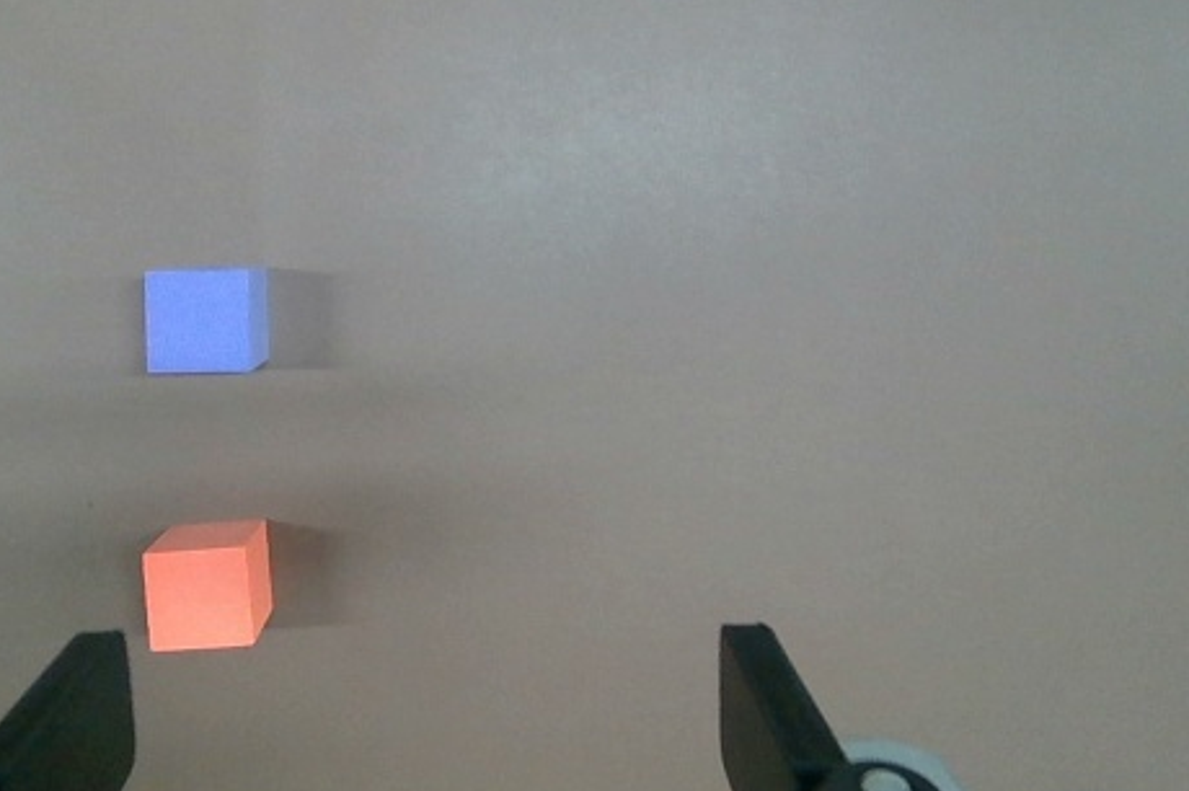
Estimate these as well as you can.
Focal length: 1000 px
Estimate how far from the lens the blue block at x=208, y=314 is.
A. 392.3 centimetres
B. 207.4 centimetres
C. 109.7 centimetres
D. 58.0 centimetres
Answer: D.
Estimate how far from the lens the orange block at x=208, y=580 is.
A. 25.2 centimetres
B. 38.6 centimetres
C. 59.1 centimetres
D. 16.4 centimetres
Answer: C.
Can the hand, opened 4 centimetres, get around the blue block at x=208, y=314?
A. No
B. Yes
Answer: A.
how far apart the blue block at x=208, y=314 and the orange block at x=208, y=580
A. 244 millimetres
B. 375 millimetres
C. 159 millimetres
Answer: C.
